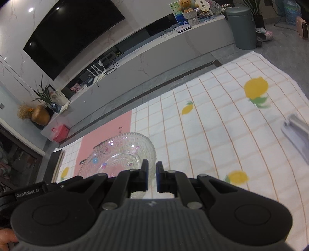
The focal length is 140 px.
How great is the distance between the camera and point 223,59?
1072 millimetres

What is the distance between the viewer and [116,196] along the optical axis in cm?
6.3

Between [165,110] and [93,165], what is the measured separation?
0.295 meters

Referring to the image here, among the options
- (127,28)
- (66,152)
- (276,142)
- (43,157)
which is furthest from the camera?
(43,157)

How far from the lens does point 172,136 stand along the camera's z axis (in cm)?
37.1

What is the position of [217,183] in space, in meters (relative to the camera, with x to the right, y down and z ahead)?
(0.038, 0.031, 0.074)

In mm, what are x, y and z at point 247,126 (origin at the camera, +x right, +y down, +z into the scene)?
(211, -8, 271)

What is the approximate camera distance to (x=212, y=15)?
3.337 feet

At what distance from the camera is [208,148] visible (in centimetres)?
29.9

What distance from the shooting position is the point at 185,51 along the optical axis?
4.092 ft

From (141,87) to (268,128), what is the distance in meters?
1.386

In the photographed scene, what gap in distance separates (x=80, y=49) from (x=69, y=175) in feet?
4.577

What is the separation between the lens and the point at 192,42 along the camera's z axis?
117.0 centimetres

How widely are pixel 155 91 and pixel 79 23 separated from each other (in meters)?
1.112

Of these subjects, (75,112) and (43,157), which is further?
(43,157)

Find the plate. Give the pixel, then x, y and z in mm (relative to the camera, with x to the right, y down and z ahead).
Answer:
[119, 152], at (-44, 31, 194)

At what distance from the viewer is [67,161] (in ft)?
1.974

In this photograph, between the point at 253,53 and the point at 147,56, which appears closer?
the point at 253,53
